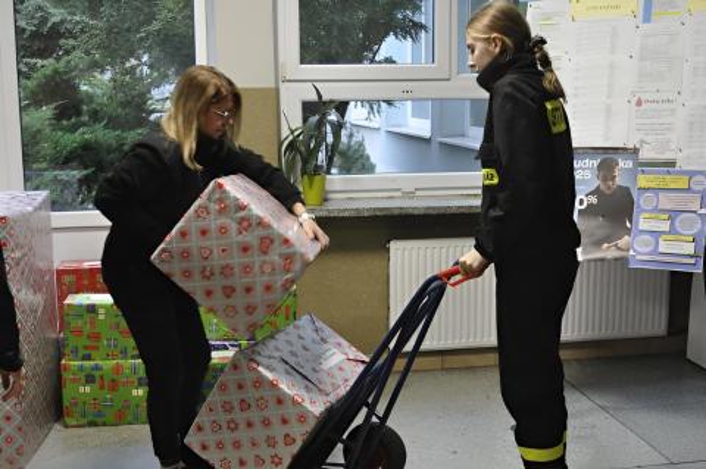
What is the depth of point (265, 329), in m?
3.459
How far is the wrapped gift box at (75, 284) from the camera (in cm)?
350.2
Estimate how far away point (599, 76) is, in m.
3.570
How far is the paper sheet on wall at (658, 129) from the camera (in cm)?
358.0
